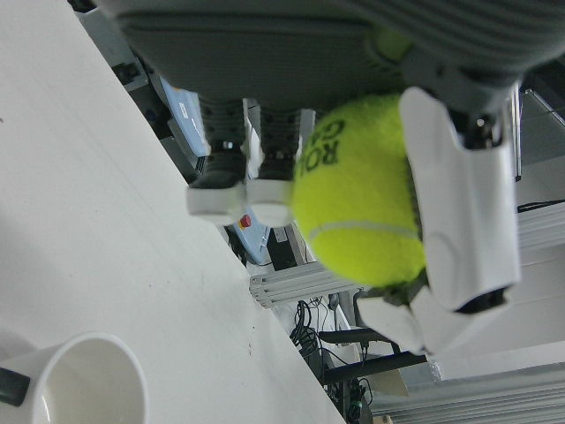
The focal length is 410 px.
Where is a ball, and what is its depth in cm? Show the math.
Location: (362, 190)
Edge pixels: (338, 109), (366, 285)
Size in pixels = sqrt((366 - 338)^2 + (285 - 109)^2) = 178 px
Physical size ≈ 4.8 cm
Distance from the camera = focal length * physical size / size in pixels = 410 * 4.8 / 178 = 11.1 cm
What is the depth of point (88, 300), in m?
0.379
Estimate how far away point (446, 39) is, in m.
0.061
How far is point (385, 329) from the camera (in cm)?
11.9
